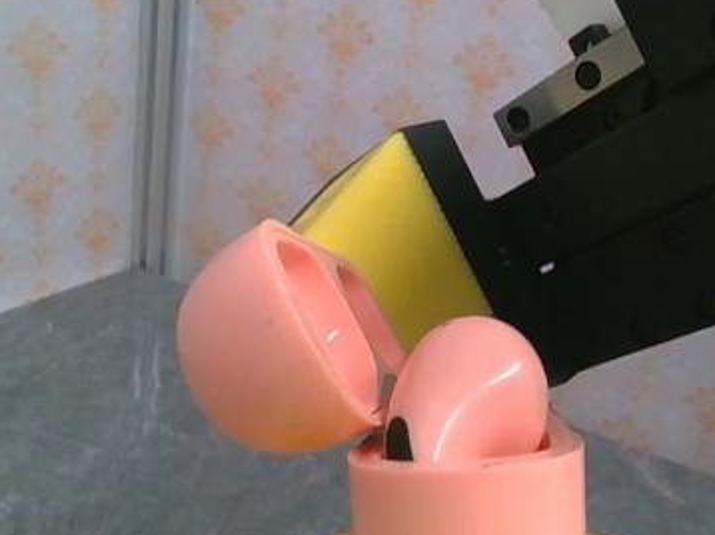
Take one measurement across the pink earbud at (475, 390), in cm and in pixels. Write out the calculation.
Actual span: about 1.4 cm
Edge pixels: (394, 390), (548, 390)
Span in pixels = 548 - 394 = 154 px
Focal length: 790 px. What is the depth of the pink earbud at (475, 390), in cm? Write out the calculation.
Distance from the camera = focal length * actual span / span in pixels = 790 * 1.4 / 154 = 7.2 cm
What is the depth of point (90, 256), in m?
0.819
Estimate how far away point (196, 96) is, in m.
0.818
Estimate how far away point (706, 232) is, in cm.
14.9
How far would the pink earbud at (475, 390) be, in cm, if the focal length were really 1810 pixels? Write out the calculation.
Distance from the camera = focal length * actual span / span in pixels = 1810 * 1.4 / 154 = 16.5 cm
